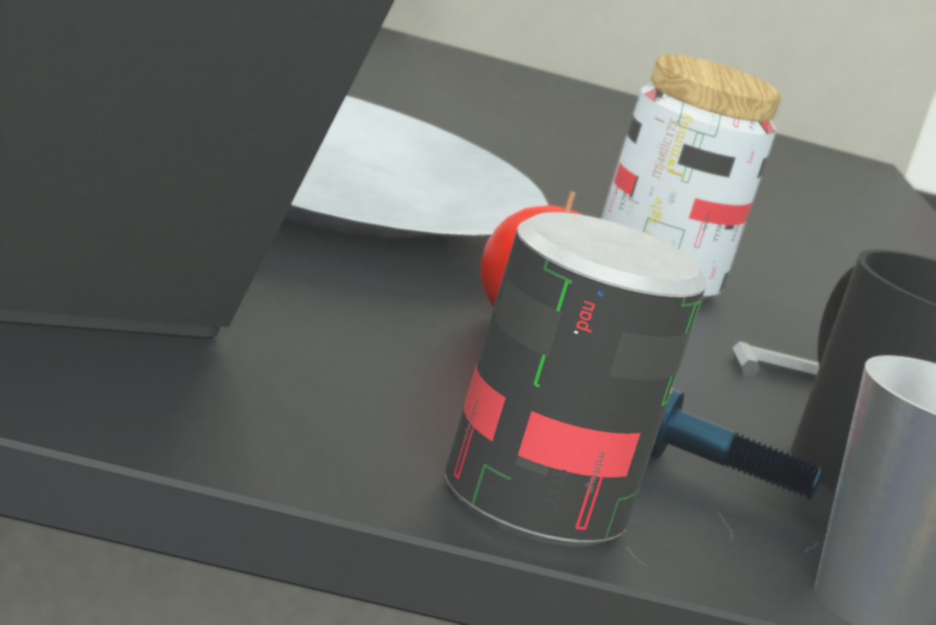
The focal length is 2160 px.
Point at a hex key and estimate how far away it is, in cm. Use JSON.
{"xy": [772, 361], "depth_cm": 109.6}
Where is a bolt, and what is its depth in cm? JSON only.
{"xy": [733, 450], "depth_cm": 91.7}
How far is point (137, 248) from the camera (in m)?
0.862
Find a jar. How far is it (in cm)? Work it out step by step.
Pixel: (695, 160)
Edge pixels: (621, 152), (753, 196)
Size in pixels = √((753 - 621)² + (196 - 152)²) = 139 px
Real size ≈ 7.5 cm
Depth = focal length × real size / size in pixels = 2160 × 7.5 / 139 = 116.5 cm
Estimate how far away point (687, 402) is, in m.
1.013
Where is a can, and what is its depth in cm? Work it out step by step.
Pixel: (573, 378)
Edge pixels: (521, 536), (622, 225)
Size in pixels = √((622 - 521)² + (536 - 225)²) = 327 px
Real size ≈ 12.6 cm
Depth = focal length × real size / size in pixels = 2160 × 12.6 / 327 = 83.2 cm
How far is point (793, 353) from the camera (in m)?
1.138
